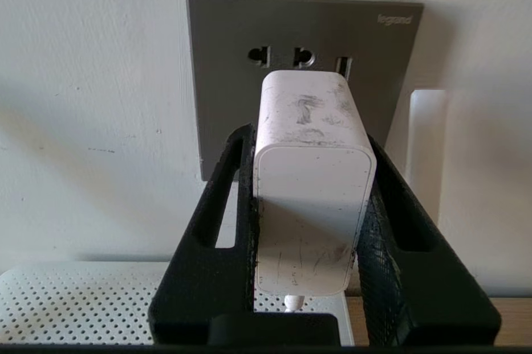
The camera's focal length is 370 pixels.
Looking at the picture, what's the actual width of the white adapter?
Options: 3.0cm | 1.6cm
3.0cm
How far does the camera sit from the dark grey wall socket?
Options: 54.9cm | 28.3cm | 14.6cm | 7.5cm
14.6cm
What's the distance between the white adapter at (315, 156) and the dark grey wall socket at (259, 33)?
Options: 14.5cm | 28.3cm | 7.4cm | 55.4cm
7.4cm
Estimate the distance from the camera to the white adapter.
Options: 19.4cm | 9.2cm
9.2cm
